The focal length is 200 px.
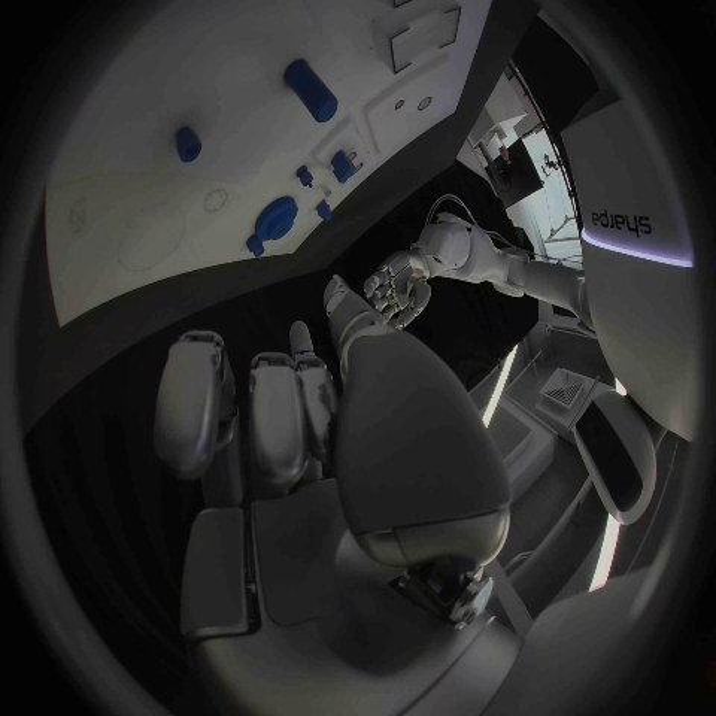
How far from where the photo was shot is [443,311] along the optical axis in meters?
1.116

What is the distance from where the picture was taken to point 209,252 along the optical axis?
186 millimetres

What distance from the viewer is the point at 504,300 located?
1.193 metres

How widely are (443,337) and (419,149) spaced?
95.0 cm

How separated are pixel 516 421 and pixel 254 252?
272.9 centimetres

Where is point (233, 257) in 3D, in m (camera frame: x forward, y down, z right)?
(0.236, -0.111, -0.166)

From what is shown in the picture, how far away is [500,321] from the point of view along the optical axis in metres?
1.204

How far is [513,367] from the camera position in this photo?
2413 mm

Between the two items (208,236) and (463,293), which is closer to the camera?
(208,236)

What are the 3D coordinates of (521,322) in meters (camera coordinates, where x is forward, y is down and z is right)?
(1.240, -0.215, 1.320)

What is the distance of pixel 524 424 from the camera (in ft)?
5.874

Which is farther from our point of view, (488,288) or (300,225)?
(488,288)

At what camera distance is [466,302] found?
113.9 cm

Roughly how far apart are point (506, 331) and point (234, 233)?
1635 millimetres

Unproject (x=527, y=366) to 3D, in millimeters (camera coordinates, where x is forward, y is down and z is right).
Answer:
(2482, 116, 2772)

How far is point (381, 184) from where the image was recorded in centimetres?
38.5

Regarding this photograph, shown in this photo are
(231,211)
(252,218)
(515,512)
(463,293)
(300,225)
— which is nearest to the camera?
(231,211)

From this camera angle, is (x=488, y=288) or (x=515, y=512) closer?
(x=488, y=288)

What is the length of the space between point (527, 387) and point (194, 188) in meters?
3.327

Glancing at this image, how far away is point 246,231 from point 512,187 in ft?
6.274

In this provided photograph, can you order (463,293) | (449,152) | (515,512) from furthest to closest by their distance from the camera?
(515,512)
(463,293)
(449,152)

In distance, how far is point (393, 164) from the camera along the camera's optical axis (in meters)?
0.323

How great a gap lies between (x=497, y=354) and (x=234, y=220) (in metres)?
1.573
